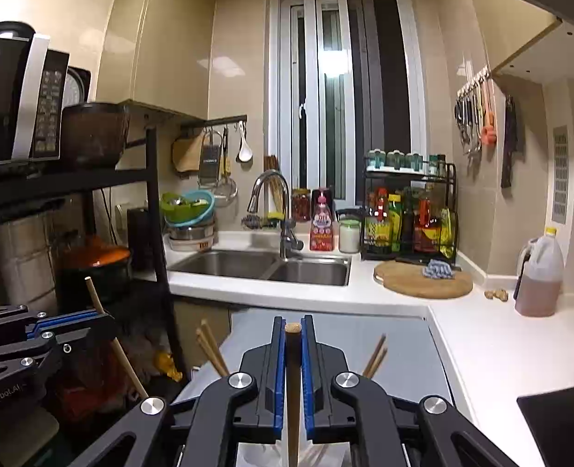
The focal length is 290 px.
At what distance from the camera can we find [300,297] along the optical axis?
0.77m

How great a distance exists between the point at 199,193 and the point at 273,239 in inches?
17.29

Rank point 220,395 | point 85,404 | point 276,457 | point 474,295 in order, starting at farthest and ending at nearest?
point 474,295 > point 85,404 > point 276,457 > point 220,395

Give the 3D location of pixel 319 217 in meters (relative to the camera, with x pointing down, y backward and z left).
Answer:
(-0.069, -1.240, -0.143)

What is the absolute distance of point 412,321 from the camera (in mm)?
678

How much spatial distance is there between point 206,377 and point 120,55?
1125mm

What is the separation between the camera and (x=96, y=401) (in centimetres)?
56.2

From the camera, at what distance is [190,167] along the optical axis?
55.08 inches

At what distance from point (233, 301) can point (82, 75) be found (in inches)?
37.66

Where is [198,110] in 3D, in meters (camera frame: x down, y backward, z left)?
(-0.613, -1.271, 0.436)

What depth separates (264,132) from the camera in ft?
4.28

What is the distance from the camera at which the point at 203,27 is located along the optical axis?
3.826 ft

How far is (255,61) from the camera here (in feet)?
4.09

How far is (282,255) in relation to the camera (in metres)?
1.23

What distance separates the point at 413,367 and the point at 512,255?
0.53 metres

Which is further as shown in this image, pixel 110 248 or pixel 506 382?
pixel 110 248

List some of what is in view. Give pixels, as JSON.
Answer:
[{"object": "clear holder", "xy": [330, 465]}]

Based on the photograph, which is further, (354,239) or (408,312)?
(354,239)
